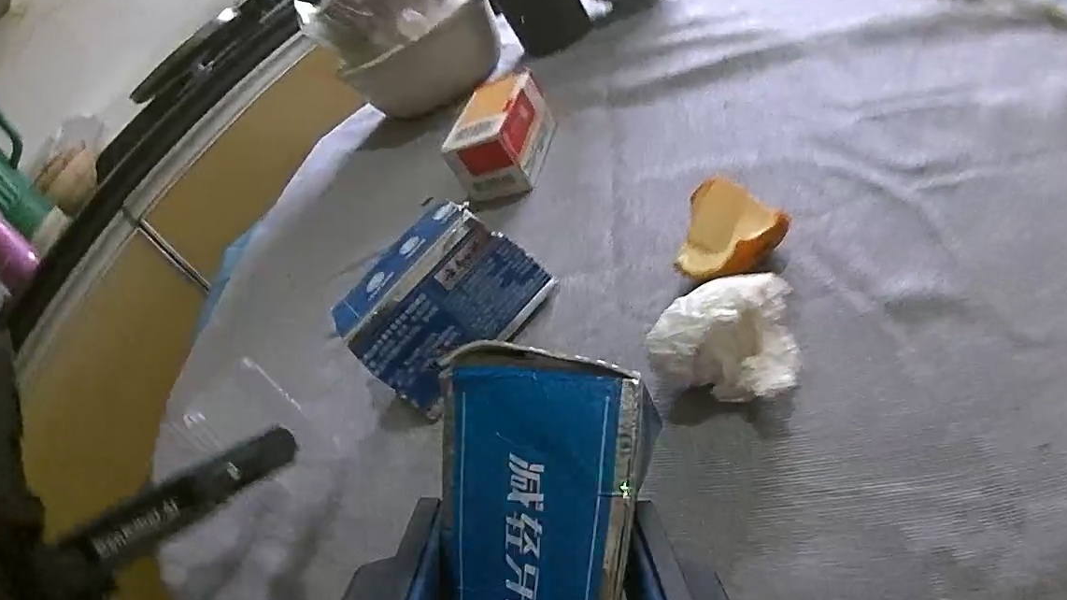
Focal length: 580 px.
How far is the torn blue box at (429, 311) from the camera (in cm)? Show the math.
True span: about 8.7 cm
Edges: (370, 372), (505, 236)
Span in pixels = sqrt((505 - 370)^2 + (372 - 236)^2) = 192 px
Depth = focal length * true span / span in pixels = 580 * 8.7 / 192 = 26.3 cm
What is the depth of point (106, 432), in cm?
54.2
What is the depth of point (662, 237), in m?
0.271
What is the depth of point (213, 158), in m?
0.614
